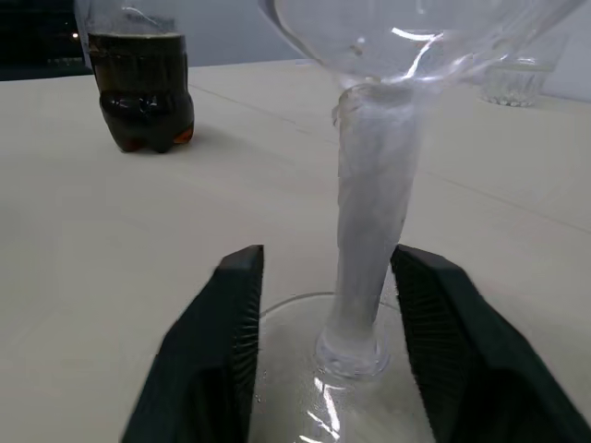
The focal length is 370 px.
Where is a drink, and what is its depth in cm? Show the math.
Pixel: (140, 69)
Edges: (135, 35), (149, 148)
Span in the image = √((149 − 135)² + (148 − 35)²) = 114 px
Actual span ≈ 7.5 cm
Distance from the camera = focal length × actual span / span in the image = 370 × 7.5 / 114 = 24.3 cm
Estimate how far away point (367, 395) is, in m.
0.10
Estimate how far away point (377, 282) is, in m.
0.10
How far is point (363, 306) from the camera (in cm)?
10.1
